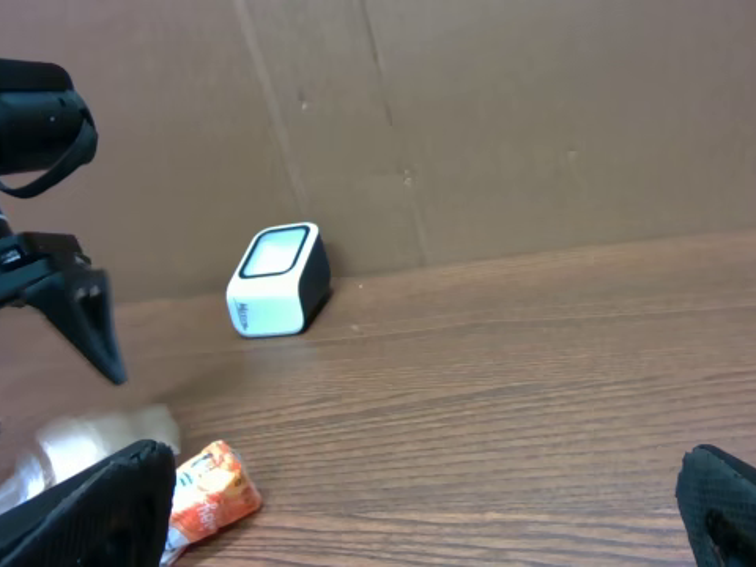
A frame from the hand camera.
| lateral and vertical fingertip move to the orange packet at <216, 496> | 13.8 cm left and 18.0 cm down |
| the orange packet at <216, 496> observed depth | 31.3 cm |
